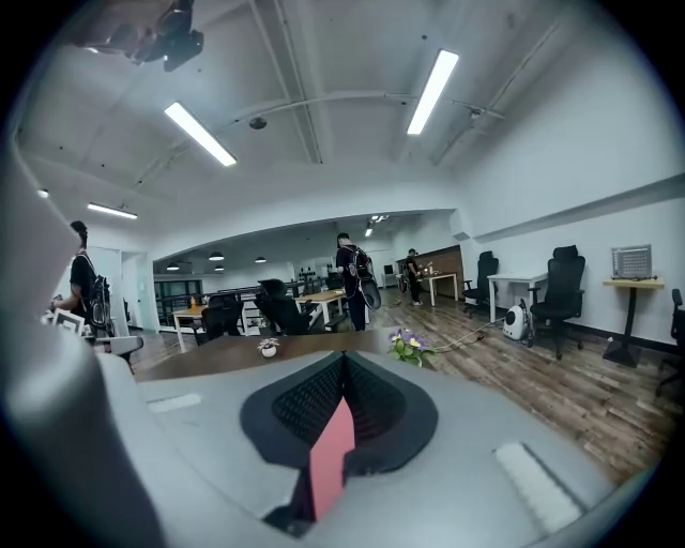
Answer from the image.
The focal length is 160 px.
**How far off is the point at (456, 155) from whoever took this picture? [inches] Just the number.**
92

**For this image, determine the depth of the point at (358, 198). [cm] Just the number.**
282

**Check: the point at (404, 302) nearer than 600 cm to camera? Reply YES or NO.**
YES

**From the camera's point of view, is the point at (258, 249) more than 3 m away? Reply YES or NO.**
YES

